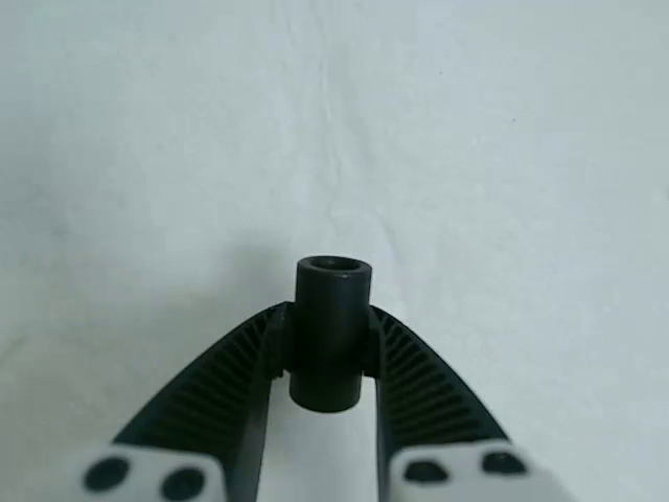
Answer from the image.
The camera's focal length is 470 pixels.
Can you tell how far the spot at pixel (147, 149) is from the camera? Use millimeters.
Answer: 161 mm
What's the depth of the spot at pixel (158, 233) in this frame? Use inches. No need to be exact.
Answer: 6 in
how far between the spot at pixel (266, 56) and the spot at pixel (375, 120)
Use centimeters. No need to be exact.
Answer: 4 cm
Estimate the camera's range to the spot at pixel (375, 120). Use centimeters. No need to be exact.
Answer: 16 cm
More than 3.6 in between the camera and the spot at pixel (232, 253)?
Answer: yes
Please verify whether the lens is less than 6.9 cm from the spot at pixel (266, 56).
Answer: no
